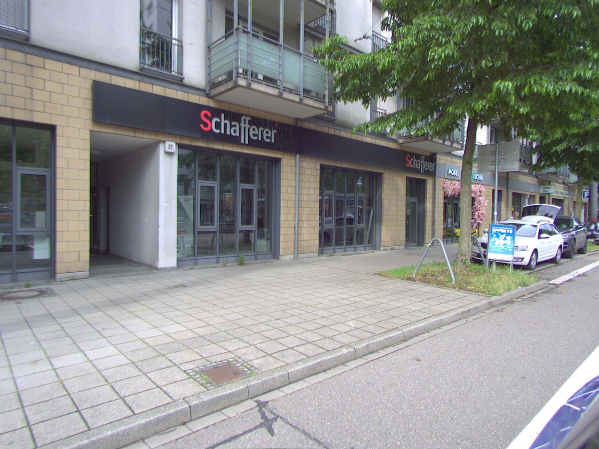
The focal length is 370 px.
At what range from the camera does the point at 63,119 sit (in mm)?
7040

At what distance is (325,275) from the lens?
862 cm

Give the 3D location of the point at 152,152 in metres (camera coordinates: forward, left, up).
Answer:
(8.82, 3.59, 1.68)

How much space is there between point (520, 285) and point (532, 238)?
4.46 m

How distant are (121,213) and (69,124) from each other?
3818mm

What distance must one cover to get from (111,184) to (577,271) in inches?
565

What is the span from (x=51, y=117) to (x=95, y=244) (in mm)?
6462

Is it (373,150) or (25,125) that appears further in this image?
(373,150)

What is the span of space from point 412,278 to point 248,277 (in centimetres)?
377

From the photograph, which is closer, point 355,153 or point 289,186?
point 289,186

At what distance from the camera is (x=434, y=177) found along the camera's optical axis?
17.4 meters

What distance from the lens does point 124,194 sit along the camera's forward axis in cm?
1027

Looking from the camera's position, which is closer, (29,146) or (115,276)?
(115,276)

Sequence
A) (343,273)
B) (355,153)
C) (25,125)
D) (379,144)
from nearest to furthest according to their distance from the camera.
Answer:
(25,125)
(343,273)
(355,153)
(379,144)

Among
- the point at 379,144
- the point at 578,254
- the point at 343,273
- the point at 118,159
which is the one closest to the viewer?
the point at 343,273

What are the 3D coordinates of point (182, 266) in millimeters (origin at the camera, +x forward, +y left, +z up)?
(9150, 2932, -1026)

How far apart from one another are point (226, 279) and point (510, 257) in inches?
284

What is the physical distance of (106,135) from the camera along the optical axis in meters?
7.98

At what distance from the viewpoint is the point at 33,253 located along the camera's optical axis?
282 inches

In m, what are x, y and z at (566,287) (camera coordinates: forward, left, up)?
(8.86, -6.05, -1.38)

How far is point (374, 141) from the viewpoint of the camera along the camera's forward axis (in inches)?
560

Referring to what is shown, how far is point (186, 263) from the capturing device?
9390mm

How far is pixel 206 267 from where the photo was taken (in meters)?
9.24
